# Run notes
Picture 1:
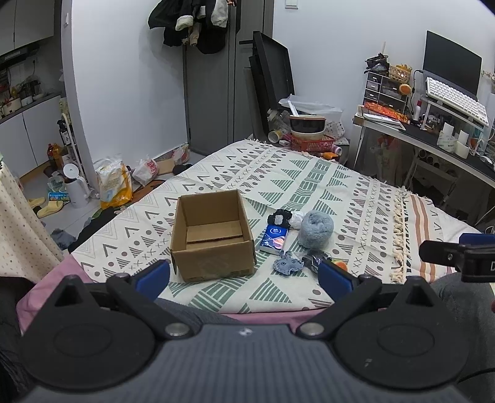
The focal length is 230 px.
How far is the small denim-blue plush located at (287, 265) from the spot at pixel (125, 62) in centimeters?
about 152.8 centimeters
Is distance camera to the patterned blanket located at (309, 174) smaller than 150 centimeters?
yes
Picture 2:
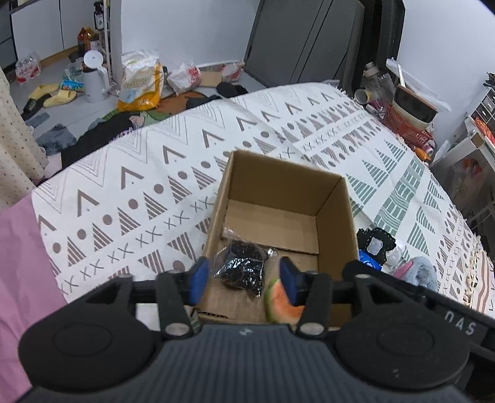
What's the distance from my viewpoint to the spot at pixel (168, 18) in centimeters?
about 86.0 centimeters
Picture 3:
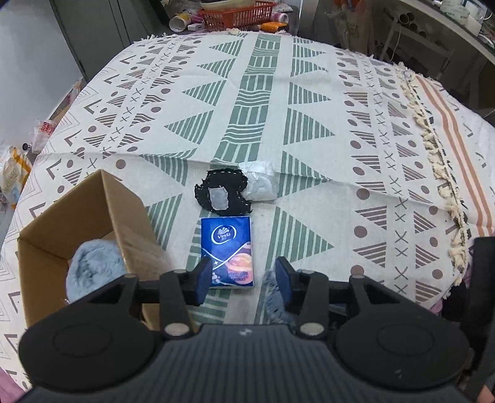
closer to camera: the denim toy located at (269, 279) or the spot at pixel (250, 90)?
the denim toy located at (269, 279)
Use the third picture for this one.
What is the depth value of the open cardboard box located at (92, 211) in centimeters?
about 21.4 centimeters
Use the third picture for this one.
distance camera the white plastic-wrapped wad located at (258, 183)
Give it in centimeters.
about 23.5 centimeters
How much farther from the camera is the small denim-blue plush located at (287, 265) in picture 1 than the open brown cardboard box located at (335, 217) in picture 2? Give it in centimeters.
17.9 centimeters
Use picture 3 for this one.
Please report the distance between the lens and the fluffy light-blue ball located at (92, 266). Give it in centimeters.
about 17.0 centimeters
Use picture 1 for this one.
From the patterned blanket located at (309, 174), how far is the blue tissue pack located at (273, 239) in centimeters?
about 37.8 centimeters
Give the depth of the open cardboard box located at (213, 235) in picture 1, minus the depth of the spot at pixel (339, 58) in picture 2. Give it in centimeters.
-40.9 centimeters
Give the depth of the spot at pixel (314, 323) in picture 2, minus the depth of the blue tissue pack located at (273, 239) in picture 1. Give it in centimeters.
-46.0 centimeters
